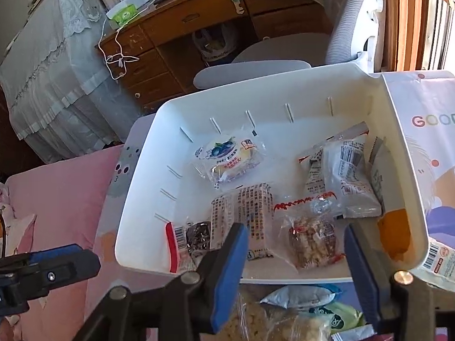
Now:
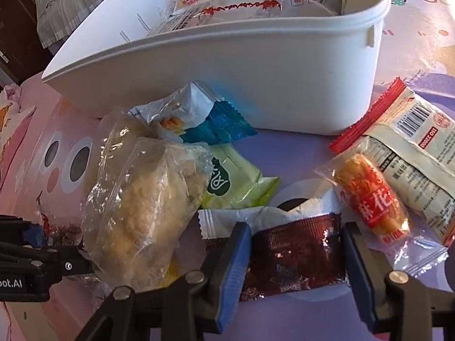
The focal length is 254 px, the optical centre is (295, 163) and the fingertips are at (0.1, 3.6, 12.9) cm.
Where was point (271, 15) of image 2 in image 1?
[332, 208]
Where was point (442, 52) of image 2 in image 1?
[437, 185]
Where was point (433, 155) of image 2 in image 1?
[442, 275]
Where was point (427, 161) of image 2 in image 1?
[439, 279]
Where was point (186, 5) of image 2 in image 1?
[227, 169]
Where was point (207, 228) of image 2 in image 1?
out of view
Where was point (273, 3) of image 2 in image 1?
[329, 194]
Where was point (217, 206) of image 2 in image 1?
[340, 331]
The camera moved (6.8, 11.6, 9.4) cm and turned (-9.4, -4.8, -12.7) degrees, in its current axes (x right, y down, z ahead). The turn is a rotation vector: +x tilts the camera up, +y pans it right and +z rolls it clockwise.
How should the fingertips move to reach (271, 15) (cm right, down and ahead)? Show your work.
Match in image 1: (332, 208)
Lens distortion: too large to triangulate
Depth by eye ≈ 15.9 cm
Right of the camera ≈ -1.7 cm
Down from the camera ≈ -10.6 cm
Offset = (right, down, depth) - fingertips = (-1.7, -10.6, 15.9) - (0.1, 3.6, 12.9) = (-1.8, -14.2, 3.0) cm
Would closing now pinch that exact spot? no
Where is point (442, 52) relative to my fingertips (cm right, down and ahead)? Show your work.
Match in image 1: (437, 185)
Lens distortion: too large to triangulate
Depth by eye ≈ 17.1 cm
Right of the camera ≈ 12.2 cm
Down from the camera ≈ -9.2 cm
Offset = (right, down, depth) - fingertips = (12.2, -9.2, 17.1) - (0.1, 3.6, 12.9) = (12.1, -12.8, 4.2) cm
Would closing now pinch that exact spot? no
